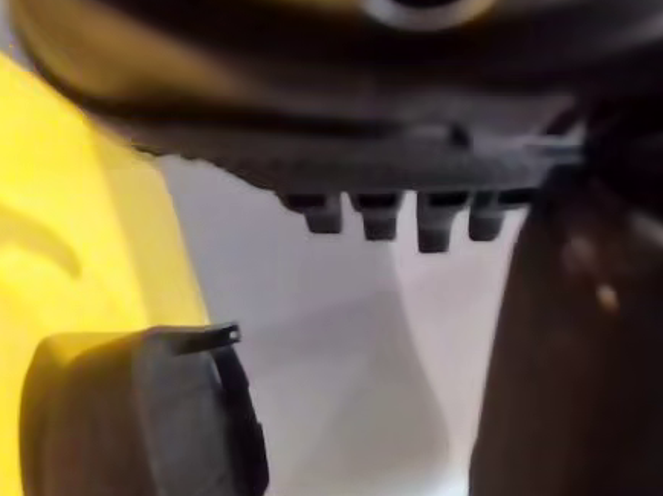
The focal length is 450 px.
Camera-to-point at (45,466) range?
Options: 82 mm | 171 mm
171 mm
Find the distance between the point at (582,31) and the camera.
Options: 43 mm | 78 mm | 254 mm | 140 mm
43 mm
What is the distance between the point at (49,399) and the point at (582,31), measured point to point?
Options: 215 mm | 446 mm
215 mm
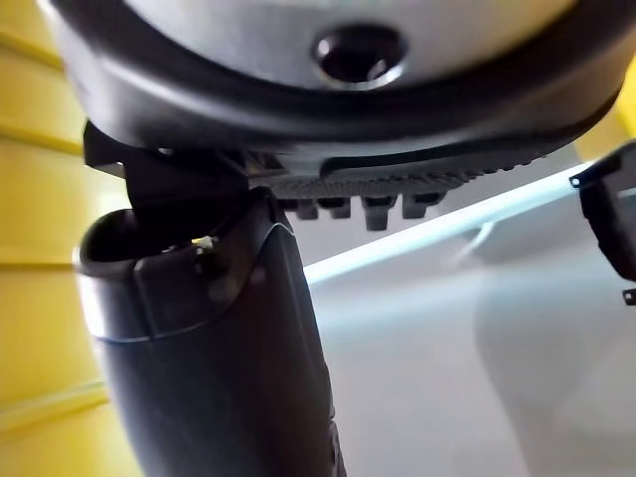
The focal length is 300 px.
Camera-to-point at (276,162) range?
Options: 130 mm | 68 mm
68 mm
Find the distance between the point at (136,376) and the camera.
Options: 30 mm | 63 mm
63 mm
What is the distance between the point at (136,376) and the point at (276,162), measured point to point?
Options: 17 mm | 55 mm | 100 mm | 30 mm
55 mm
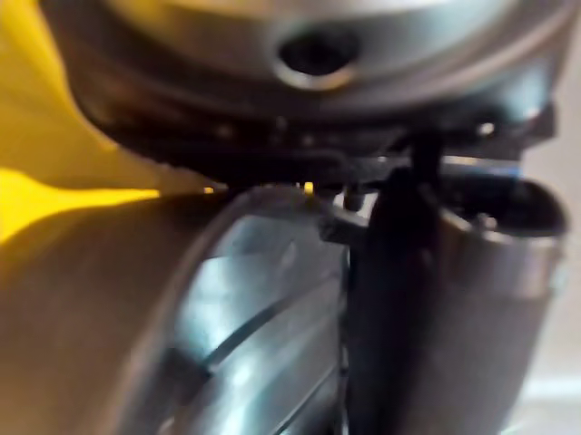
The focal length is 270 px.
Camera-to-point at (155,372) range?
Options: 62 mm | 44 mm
44 mm
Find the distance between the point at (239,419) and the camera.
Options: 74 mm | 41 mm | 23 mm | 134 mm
74 mm
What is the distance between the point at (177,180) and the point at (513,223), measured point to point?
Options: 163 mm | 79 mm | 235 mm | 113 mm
79 mm
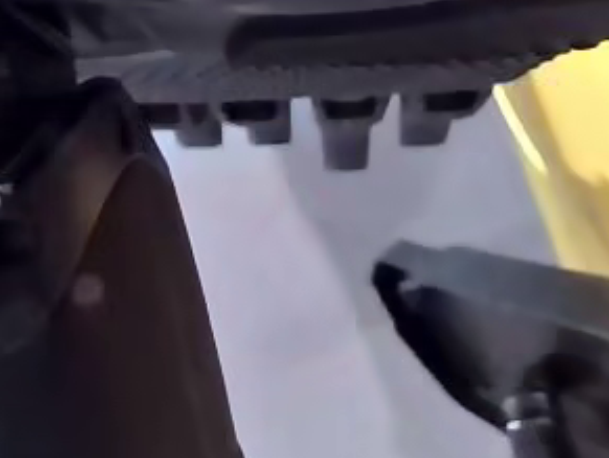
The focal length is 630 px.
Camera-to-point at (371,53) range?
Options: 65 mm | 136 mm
65 mm
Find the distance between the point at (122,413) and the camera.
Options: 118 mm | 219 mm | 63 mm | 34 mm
63 mm
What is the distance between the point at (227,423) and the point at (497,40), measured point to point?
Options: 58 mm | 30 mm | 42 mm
58 mm
